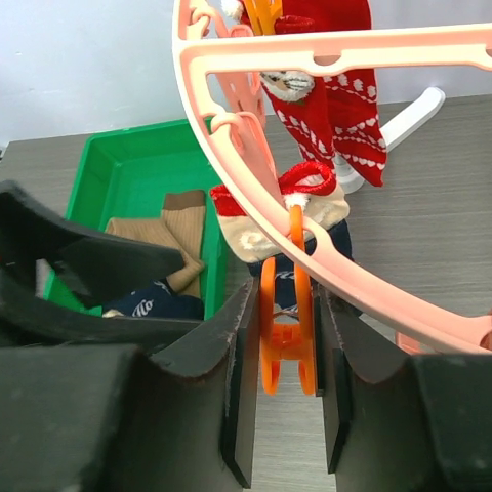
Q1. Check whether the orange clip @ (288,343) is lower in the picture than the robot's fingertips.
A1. Yes.

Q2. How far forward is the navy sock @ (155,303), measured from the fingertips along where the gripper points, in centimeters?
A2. 17.7cm forward.

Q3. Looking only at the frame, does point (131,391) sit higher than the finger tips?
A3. No.

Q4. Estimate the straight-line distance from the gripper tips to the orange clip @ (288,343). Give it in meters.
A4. About 0.020m straight-line.

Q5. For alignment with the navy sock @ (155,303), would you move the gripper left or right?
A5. Pretty sure it's left.

